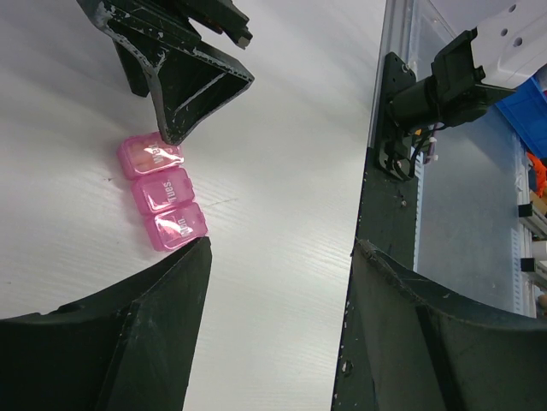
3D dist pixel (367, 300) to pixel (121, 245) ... 19.0 centimeters
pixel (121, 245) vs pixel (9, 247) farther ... Pixel (121, 245)
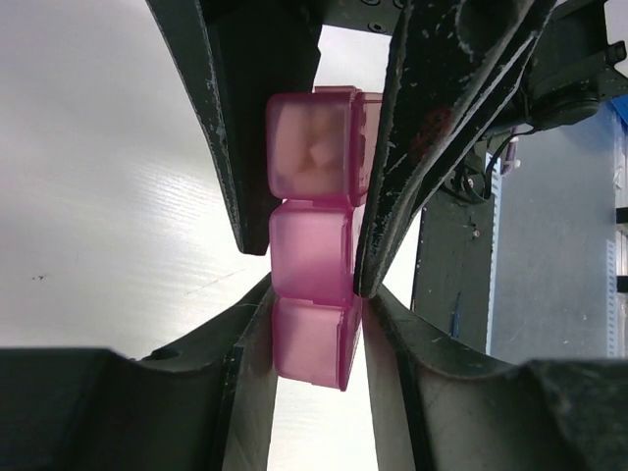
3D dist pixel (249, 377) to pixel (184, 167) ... 17.6 centimeters
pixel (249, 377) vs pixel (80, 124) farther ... Pixel (80, 124)
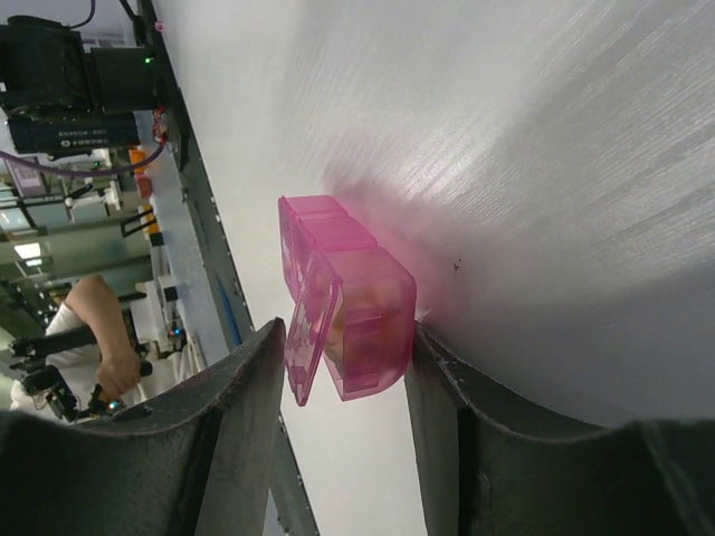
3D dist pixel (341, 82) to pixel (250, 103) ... 11.1 centimeters
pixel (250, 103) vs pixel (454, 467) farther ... Pixel (250, 103)
